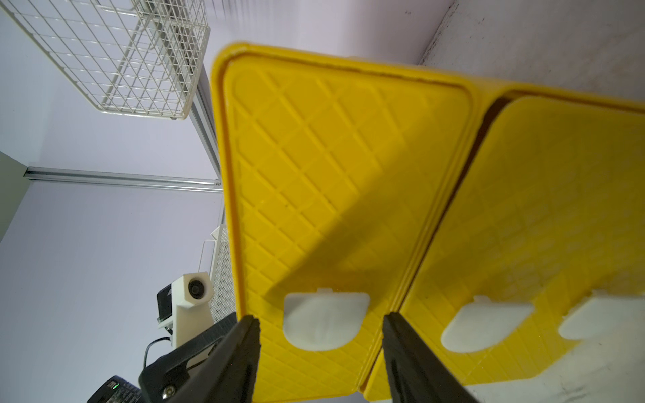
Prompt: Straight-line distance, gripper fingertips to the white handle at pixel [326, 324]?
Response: 0.3 cm

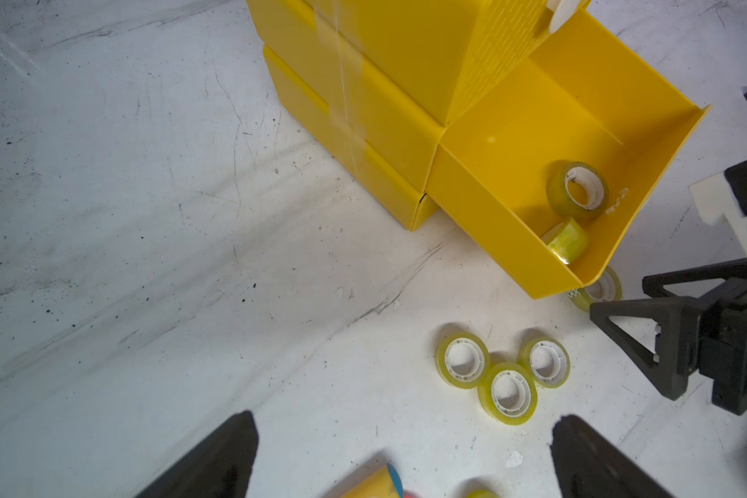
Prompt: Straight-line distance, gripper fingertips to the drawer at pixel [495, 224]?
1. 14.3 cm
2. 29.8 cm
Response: 1

